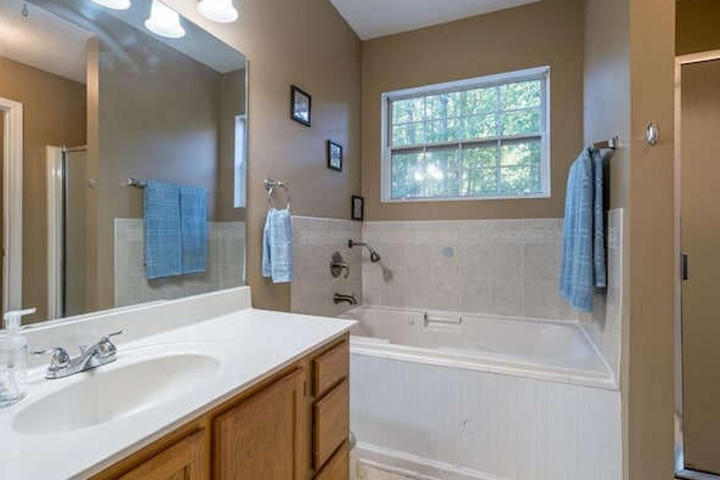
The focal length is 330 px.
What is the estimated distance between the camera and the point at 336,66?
2464mm

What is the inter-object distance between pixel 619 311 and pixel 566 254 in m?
0.53

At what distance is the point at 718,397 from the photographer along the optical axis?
1.72m

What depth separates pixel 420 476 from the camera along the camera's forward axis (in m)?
1.67

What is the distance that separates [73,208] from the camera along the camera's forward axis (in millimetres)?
999

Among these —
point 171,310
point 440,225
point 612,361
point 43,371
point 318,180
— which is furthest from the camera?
point 440,225

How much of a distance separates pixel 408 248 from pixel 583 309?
1353mm

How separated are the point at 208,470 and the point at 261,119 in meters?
1.49

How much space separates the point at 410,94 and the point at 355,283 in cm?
169

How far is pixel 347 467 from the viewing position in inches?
51.4

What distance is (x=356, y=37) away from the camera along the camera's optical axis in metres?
2.77

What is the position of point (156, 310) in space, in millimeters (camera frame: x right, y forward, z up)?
(-710, 1182, -244)

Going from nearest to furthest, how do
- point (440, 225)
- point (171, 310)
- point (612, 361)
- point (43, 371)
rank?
point (43, 371) → point (171, 310) → point (612, 361) → point (440, 225)

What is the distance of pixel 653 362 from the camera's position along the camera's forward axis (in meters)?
1.20

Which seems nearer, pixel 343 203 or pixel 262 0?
pixel 262 0

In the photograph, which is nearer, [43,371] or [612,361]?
[43,371]

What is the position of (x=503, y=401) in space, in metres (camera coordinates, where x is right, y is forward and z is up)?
(0.67, 1.53, -0.75)

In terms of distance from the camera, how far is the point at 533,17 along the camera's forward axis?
7.63ft

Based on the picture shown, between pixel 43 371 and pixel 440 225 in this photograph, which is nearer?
pixel 43 371

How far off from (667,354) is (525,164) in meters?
1.63

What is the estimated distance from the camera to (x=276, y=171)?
1.82 meters

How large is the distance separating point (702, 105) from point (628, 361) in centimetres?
156

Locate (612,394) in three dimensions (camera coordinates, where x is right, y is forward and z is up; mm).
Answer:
(1056, 1358, -642)
